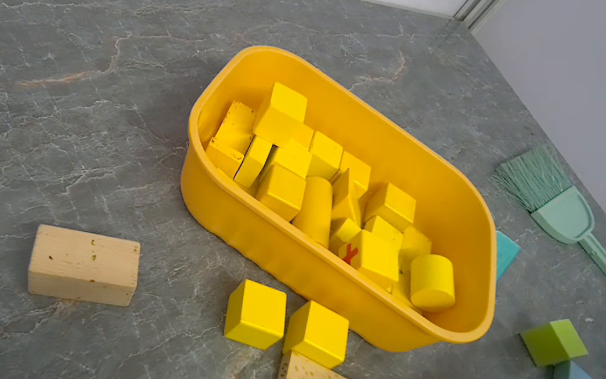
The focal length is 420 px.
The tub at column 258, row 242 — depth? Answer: 288mm.
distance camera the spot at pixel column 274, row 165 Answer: 339mm.
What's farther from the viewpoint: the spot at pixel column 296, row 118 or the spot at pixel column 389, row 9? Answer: The spot at pixel column 389, row 9.
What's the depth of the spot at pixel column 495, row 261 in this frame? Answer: 354mm.
